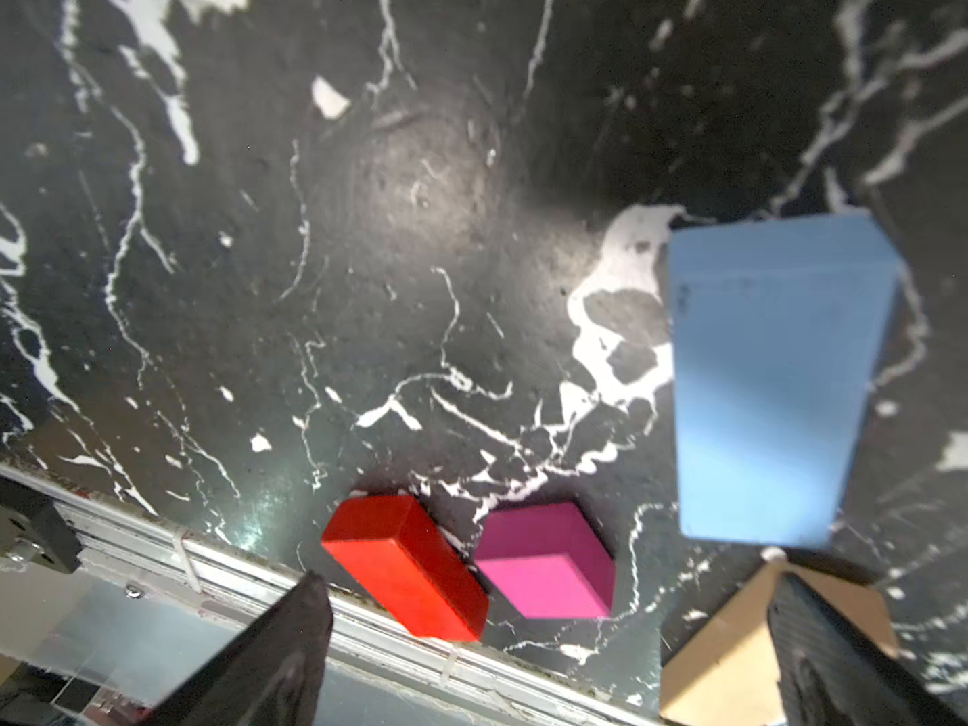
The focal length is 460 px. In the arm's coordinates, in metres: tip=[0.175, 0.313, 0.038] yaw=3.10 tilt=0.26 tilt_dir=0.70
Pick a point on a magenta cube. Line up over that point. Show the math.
Magenta cube: pixel (541, 555)
Where the gripper would land: (578, 476)
Gap right in the picture ≈ -0.006 m
Gap up in the picture ≈ -0.014 m
Picture right, in the arm's axes = (cos(yaw), sin(yaw)) = (cos(3.10), sin(3.10)) = (-0.999, 0.042)
Picture up, in the arm's axes = (-sin(yaw), cos(yaw)) = (-0.042, -0.999)
Move = gap right · picture right + gap up · picture up = -0.006 · (-0.999, 0.042) + (-0.014) · (-0.042, -0.999) = (0.007, 0.014) m
Target = tip + move = (0.175, 0.313) + (0.007, 0.014) = (0.182, 0.327) m
Distance to move = √(0.007² + 0.014²) = 0.016 m
Already lined up (within 0.02 m)? 0.016 < 0.02, so yes
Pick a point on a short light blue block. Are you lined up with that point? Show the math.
Short light blue block: pixel (780, 289)
Where the gripper would land: (578, 476)
Gap right in the picture ≈ 0.028 m
Gap up in the picture ≈ 0.066 m
Picture right, in the arm's axes = (cos(yaw), sin(yaw)) = (cos(3.10), sin(3.10)) = (-0.999, 0.042)
Picture up, in the arm's axes = (-sin(yaw), cos(yaw)) = (-0.042, -0.999)
Move = gap right · picture right + gap up · picture up = 0.028 · (-0.999, 0.042) + 0.066 · (-0.042, -0.999) = (-0.031, -0.065) m
Target = tip + move = (0.175, 0.313) + (-0.031, -0.065) = (0.144, 0.248) m
Distance to move = √((-0.031)² + (-0.065)²) = 0.072 m
Lined up (within 0.02 m)? 0.072 ≥ 0.02, so no
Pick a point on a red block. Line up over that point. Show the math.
Red block: pixel (383, 540)
Where the gripper would land: (578, 476)
Gap right in the picture ≈ -0.053 m
Gap up in the picture ≈ -0.024 m
Picture right, in the arm's axes = (cos(yaw), sin(yaw)) = (cos(3.10), sin(3.10)) = (-0.999, 0.042)
Picture up, in the arm's axes = (-sin(yaw), cos(yaw)) = (-0.042, -0.999)
Move = gap right · picture right + gap up · picture up = -0.053 · (-0.999, 0.042) + (-0.024) · (-0.042, -0.999) = (0.054, 0.022) m
Target = tip + move = (0.175, 0.313) + (0.054, 0.022) = (0.229, 0.335) m
Distance to move = √(0.054² + 0.022²) = 0.058 m
Already lined up (within 0.02 m)? 0.058 ≥ 0.02, so no
